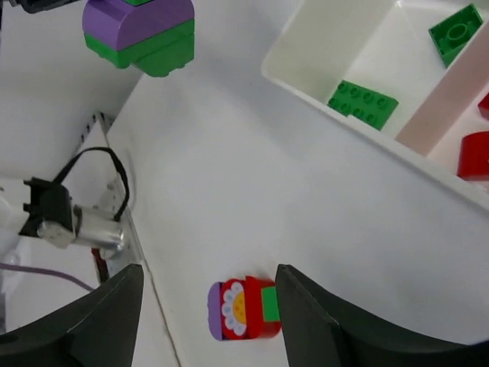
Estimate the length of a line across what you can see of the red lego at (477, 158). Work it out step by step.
Physical span ≈ 3.4 cm
Edge pixels: (477, 133), (477, 180)
Apparent span = 180 - 133 = 47 px
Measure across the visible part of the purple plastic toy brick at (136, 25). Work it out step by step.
Physical span ≈ 5.4 cm
Edge pixels: (82, 25), (175, 25)
Apparent span = 175 - 82 = 93 px
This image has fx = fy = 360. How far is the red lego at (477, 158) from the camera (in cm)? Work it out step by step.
Distance = focal length · physical span / apparent span = 360 · 3.4 / 47 = 26.0 cm
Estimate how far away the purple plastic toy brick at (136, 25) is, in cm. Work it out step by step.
Distance = focal length · physical span / apparent span = 360 · 5.4 / 93 = 20.9 cm
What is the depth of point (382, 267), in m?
0.302
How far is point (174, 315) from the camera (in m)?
0.483
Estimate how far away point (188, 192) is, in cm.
51.9
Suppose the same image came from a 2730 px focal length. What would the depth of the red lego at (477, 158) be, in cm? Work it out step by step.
Distance = focal length · physical span / apparent span = 2730 · 3.4 / 47 = 197.5 cm
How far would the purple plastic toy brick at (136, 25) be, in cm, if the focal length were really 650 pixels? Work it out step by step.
Distance = focal length · physical span / apparent span = 650 · 5.4 / 93 = 37.7 cm
